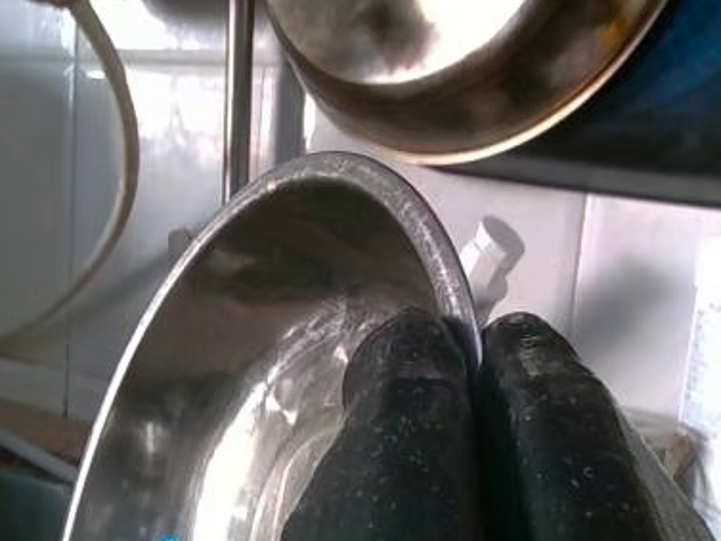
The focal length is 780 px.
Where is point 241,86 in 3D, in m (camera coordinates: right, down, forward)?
(-0.074, -0.114, 0.489)

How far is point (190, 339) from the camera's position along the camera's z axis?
19.8cm

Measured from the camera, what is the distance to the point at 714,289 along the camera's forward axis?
351mm

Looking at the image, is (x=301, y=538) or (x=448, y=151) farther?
(x=448, y=151)

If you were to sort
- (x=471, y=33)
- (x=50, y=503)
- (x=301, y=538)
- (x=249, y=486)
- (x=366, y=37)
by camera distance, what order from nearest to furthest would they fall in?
(x=301, y=538)
(x=249, y=486)
(x=471, y=33)
(x=366, y=37)
(x=50, y=503)

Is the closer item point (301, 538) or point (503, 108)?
point (301, 538)

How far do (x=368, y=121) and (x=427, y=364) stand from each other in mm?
366

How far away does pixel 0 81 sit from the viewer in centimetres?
61.0

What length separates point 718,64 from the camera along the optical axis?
1.167 feet

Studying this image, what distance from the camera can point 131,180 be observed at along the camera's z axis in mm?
491

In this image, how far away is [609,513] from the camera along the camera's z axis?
0.059 metres

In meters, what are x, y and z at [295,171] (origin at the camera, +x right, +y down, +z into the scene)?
(-0.013, -0.020, 0.158)

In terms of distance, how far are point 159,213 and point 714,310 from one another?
0.373 meters

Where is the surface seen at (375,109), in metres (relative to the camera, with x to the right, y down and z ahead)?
(0.008, -0.087, 0.422)

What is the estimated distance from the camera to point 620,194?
1.387 feet

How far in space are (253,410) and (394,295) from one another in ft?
0.184

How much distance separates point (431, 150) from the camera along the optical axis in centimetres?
42.2

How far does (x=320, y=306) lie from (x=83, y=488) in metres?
0.078

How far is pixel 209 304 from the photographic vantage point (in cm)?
19.3

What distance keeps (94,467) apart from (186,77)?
390 millimetres

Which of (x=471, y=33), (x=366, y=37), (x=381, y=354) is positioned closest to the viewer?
(x=381, y=354)

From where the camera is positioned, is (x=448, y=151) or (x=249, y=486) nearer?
(x=249, y=486)

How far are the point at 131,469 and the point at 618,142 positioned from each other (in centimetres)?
28.9
